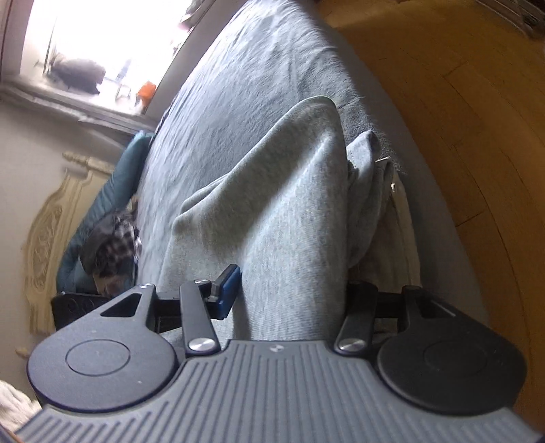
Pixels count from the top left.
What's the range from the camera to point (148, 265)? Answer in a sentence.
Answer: From the viewpoint of this photo, point (148, 265) is 27 in away.
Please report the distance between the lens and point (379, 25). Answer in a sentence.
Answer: Along the camera's viewing axis, point (379, 25) is 36 in out.
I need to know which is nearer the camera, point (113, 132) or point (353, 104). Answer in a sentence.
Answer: For point (113, 132) versus point (353, 104), closer to the camera is point (353, 104).
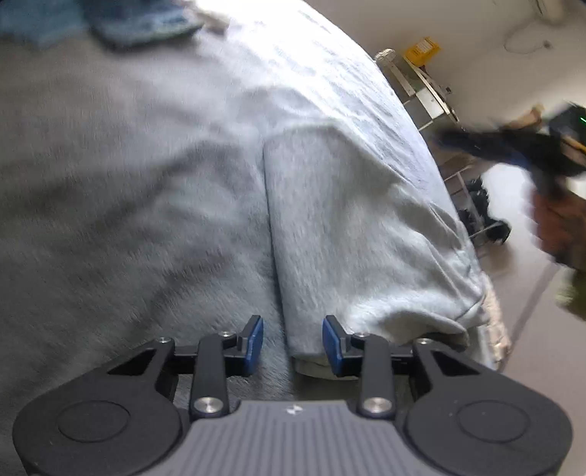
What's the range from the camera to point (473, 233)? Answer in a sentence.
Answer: From the viewpoint of this photo, point (473, 233) is 57 in away.
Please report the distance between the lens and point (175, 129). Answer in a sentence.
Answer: Along the camera's viewing axis, point (175, 129) is 7 in out.
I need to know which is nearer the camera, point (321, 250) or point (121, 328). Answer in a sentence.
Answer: For point (321, 250) versus point (121, 328), closer to the camera is point (121, 328).
